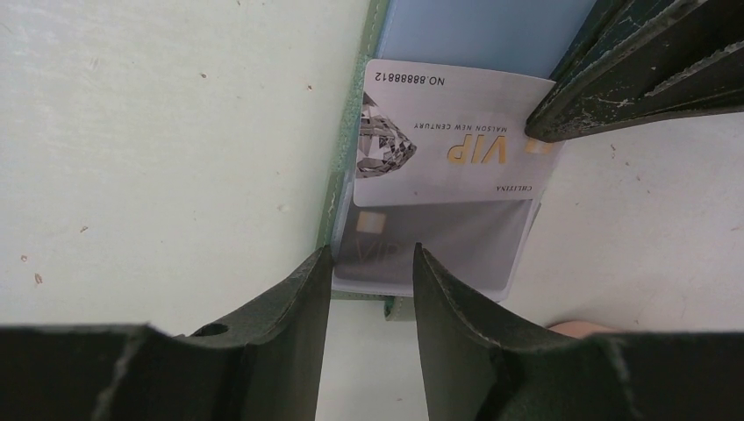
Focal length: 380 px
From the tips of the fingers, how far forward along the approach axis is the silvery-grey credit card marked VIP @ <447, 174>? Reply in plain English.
It's 1.0 in.
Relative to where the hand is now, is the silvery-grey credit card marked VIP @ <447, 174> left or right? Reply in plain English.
For the silvery-grey credit card marked VIP @ <447, 174>, it's right.
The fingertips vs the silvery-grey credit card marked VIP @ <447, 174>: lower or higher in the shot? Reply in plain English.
The fingertips are lower in the shot.
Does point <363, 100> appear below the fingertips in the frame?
No.
